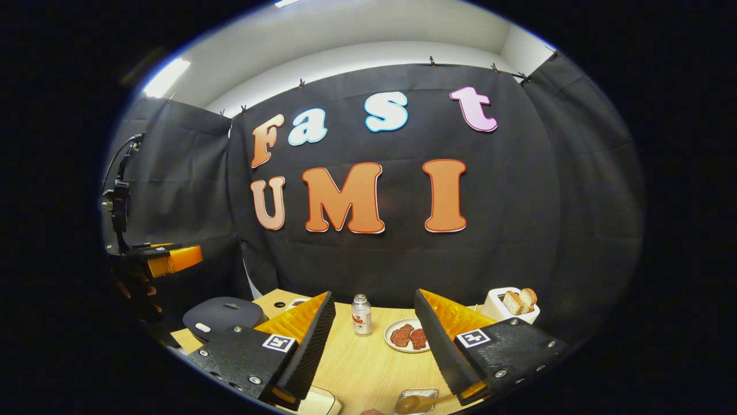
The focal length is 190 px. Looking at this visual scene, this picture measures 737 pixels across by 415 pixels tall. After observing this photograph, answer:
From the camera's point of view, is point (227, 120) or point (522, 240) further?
point (227, 120)

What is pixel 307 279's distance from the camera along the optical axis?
0.842 meters

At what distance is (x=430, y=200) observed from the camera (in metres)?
0.664

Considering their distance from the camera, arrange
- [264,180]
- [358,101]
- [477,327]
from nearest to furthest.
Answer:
[477,327]
[358,101]
[264,180]

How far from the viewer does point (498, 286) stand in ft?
1.936

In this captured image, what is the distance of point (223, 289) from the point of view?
2.493 ft

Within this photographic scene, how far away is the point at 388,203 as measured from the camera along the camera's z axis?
0.706 meters

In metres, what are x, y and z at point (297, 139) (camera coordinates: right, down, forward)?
(-0.352, -0.404, 0.797)

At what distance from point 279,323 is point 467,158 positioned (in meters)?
0.753

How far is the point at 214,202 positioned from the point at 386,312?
114.5 centimetres

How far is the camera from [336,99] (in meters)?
0.736

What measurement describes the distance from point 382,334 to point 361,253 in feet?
1.251

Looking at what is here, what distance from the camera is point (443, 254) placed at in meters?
0.659

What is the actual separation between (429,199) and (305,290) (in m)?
0.793

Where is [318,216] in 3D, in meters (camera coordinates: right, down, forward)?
(-0.221, 0.023, 0.789)

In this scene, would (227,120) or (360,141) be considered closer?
(360,141)

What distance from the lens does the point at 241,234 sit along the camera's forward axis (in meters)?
0.968

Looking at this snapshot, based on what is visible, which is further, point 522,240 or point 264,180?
point 264,180

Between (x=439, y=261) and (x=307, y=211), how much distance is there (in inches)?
24.07

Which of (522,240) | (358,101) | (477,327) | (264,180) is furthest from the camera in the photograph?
(264,180)

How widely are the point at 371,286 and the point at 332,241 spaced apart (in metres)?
0.282

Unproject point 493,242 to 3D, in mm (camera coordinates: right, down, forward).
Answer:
(490, 139, 600)

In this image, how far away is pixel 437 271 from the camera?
0.666 m
